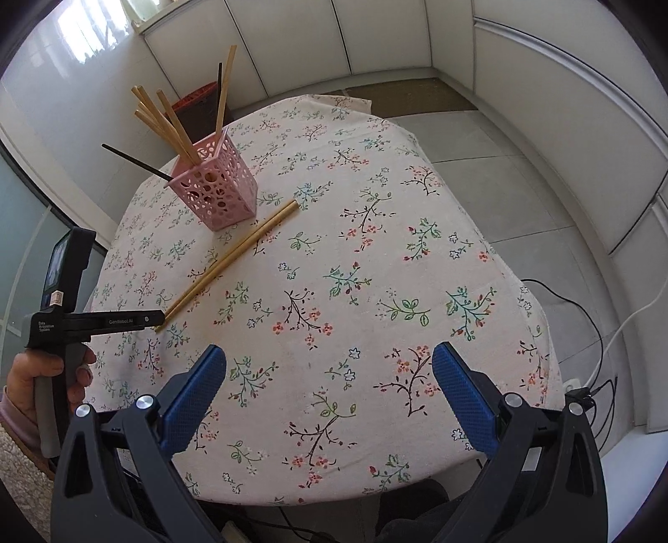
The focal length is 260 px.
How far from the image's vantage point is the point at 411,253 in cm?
23.2

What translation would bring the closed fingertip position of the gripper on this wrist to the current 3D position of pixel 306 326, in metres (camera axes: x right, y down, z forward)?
(-0.021, 0.008, 0.095)

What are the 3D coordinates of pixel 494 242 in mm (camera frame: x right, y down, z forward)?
(371, -75, 491)

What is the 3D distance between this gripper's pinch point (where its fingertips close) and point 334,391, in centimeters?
8.4

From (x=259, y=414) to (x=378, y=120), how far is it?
0.432 m

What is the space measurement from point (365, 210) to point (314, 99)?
0.372 meters

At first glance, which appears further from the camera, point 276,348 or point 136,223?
point 136,223

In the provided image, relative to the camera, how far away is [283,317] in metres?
0.233

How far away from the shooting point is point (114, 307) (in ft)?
1.023

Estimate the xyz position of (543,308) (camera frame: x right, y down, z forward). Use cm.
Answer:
(44.2, 6.9, 39.1)

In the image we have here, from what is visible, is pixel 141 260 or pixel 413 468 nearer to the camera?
pixel 413 468

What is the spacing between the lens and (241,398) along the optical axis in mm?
204

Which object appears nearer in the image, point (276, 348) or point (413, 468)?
point (413, 468)

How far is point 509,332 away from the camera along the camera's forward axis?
17.3 cm

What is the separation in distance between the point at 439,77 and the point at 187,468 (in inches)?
60.73

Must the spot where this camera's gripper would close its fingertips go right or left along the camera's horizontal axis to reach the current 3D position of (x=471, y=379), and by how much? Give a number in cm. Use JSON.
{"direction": "right", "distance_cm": 5.0}

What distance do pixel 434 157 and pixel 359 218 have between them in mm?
556

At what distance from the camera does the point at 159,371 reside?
237mm

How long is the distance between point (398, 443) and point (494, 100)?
37.93 inches

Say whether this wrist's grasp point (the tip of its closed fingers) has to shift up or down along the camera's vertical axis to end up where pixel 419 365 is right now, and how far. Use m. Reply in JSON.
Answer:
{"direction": "down", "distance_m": 0.034}

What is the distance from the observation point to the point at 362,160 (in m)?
0.312

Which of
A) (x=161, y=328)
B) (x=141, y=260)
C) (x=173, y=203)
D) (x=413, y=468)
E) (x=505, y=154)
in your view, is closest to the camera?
(x=413, y=468)

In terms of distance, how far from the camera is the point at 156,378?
0.233 metres

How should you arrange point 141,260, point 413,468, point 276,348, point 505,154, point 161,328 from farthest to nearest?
point 505,154, point 141,260, point 161,328, point 276,348, point 413,468

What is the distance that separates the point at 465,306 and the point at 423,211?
10.9 cm

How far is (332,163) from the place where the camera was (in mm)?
323

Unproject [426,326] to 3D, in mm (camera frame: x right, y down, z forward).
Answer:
(79, 42, 198)
